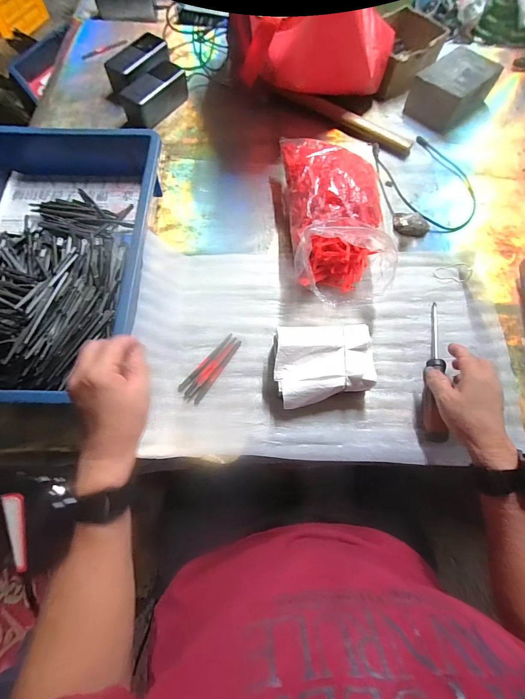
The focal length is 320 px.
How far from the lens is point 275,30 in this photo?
1.440 ft

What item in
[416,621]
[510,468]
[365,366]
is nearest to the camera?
[416,621]

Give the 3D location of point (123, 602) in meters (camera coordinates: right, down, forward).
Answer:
(-0.115, 0.208, 0.265)

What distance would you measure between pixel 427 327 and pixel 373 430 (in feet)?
0.587

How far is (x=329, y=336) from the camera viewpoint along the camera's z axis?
435mm

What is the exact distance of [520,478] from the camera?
0.306 metres

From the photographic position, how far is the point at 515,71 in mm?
723

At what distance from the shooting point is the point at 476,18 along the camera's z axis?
75.4 centimetres

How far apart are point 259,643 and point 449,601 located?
0.150m

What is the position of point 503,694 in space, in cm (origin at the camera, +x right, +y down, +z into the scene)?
(13.1, 18.7, 17.5)

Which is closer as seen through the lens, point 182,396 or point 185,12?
point 182,396

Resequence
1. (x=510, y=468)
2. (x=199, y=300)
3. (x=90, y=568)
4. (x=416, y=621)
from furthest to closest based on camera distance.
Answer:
1. (x=199, y=300)
2. (x=510, y=468)
3. (x=90, y=568)
4. (x=416, y=621)

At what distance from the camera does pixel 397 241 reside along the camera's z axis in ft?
1.759

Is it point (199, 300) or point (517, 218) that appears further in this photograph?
point (517, 218)

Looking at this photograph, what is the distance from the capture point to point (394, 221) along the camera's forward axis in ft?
1.784

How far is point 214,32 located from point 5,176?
55.5 cm

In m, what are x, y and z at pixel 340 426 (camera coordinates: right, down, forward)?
(0.098, 0.098, 0.406)

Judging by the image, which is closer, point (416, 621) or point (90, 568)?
point (416, 621)

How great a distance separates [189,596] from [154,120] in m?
0.751

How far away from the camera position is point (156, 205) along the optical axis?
53.6 cm

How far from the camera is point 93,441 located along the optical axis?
0.274 m

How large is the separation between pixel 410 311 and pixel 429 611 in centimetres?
36.8

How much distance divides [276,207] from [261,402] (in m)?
0.341
